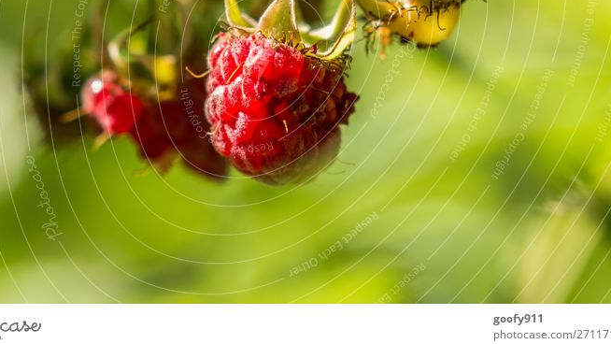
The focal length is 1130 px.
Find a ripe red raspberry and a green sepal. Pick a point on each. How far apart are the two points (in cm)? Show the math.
Ripe red raspberry: at (275, 107), depth: about 12.1 cm
Green sepal: at (282, 14), depth: about 12.4 cm
Difference across the image: about 1.0 cm
Depth difference = 12.4 - 12.1 = 0.3 cm
Total distance = sqrt(difference across the image^2 + depth difference^2) = sqrt(1.0^2 + 0.3^2) = 1.0 cm
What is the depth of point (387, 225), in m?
0.159
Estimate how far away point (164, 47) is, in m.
0.139
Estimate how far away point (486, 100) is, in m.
0.159
